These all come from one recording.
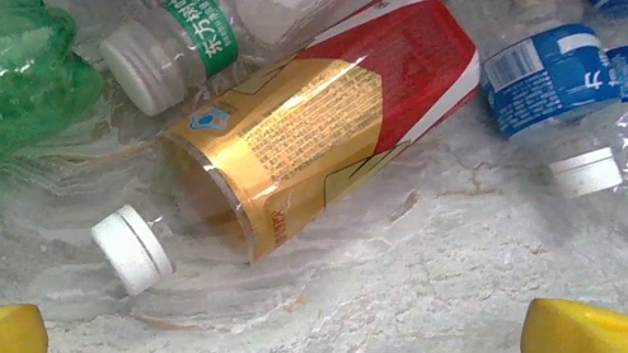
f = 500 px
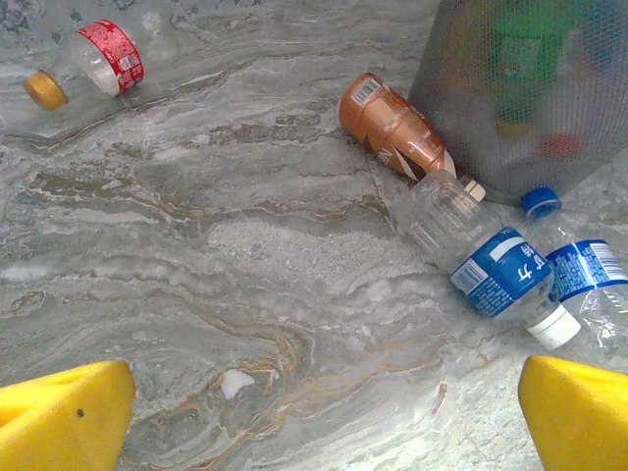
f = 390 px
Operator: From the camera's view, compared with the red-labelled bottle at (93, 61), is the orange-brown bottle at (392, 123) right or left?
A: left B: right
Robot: B: right
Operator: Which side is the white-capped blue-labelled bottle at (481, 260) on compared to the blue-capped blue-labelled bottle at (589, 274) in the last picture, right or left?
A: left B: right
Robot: A: left
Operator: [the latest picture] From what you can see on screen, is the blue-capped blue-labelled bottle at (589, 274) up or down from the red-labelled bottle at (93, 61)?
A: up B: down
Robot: B: down
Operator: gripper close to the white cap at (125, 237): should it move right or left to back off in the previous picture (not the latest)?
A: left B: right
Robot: B: right
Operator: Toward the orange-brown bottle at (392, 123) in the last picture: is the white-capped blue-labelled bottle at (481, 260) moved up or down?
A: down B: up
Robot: B: up
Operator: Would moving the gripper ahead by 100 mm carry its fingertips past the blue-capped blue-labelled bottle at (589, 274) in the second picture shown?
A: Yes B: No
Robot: B: No
